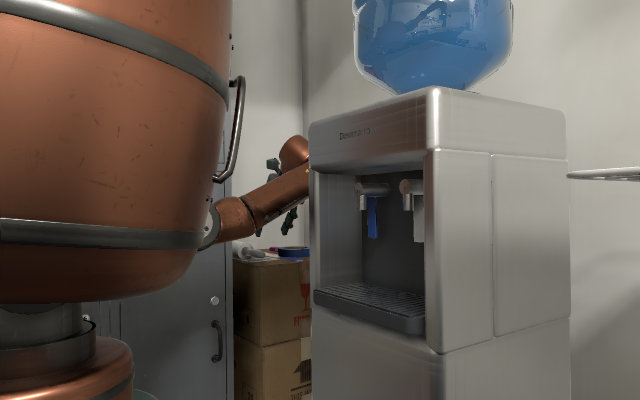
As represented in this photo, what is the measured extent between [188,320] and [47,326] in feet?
2.139

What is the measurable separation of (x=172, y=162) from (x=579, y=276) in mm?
863

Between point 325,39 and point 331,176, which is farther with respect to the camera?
point 325,39

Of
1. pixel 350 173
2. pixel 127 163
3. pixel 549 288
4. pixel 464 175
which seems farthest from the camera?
pixel 350 173

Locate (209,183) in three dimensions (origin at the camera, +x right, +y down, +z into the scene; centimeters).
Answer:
(-12.7, -1.9, 50.5)

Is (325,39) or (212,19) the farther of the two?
(325,39)

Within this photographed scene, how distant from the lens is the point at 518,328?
2.108ft

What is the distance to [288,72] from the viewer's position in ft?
5.902

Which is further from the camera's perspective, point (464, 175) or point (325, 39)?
point (325, 39)

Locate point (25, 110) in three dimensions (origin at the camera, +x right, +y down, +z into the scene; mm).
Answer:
(-230, -70, 344)

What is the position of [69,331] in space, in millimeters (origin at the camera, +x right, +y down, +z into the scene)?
(-284, 149, 499)

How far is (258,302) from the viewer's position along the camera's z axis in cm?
119.7

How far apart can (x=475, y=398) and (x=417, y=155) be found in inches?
13.07

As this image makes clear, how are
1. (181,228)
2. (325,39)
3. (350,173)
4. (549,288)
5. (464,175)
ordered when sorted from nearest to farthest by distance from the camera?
1. (181,228)
2. (464,175)
3. (549,288)
4. (350,173)
5. (325,39)

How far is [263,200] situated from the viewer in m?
0.856

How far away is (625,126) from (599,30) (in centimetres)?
20.4

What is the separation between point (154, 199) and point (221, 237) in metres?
0.379

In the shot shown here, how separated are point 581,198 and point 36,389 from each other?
969mm

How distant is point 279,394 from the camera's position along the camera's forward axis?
1.222 m

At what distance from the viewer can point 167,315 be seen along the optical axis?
1080 millimetres

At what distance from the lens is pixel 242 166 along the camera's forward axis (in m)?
1.681

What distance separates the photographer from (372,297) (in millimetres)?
694

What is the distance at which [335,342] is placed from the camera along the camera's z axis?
2.393 ft
